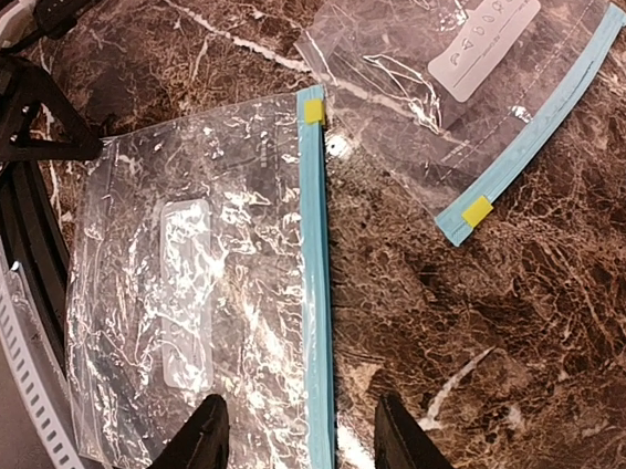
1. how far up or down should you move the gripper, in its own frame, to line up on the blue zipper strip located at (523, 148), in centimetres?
5.0 centimetres up
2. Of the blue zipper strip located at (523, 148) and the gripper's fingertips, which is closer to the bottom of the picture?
the gripper's fingertips
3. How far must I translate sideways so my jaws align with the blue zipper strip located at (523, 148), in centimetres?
10.8 centimetres right
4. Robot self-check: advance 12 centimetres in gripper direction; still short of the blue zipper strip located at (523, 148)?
no
